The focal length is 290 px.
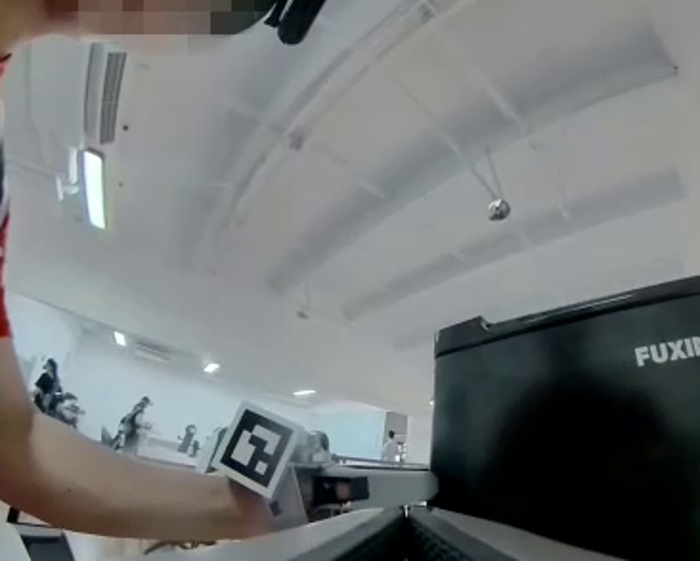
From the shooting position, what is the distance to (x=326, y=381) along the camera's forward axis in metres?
5.17

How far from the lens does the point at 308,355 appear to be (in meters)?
5.07

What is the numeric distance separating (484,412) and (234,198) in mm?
3345

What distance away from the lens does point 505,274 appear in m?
3.58

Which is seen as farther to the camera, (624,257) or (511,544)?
(624,257)

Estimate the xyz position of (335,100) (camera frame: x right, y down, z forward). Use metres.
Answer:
(-0.144, -1.371, 2.177)

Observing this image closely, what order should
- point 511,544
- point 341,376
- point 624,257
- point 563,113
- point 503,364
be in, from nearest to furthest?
1. point 511,544
2. point 503,364
3. point 563,113
4. point 624,257
5. point 341,376

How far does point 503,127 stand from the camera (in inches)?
86.77

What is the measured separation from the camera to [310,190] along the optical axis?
3.12m

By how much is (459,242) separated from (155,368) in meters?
5.20

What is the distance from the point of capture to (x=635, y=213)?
89.76 inches

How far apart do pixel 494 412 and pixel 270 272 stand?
14.022 feet

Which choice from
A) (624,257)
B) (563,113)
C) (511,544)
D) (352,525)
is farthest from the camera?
(624,257)

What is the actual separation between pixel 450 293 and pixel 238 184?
10.049 feet

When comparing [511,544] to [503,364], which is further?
[503,364]

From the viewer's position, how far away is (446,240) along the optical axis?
3.42 meters

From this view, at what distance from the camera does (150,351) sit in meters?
4.28

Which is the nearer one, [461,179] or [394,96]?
[394,96]

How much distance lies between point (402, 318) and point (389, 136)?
3.06 meters

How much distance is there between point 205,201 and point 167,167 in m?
0.54

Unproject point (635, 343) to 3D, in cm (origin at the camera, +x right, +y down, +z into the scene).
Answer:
(18.5, 3.0, 13.0)

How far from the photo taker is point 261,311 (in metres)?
4.72

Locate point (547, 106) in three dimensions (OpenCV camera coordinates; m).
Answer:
(1.462, -1.494, 1.923)
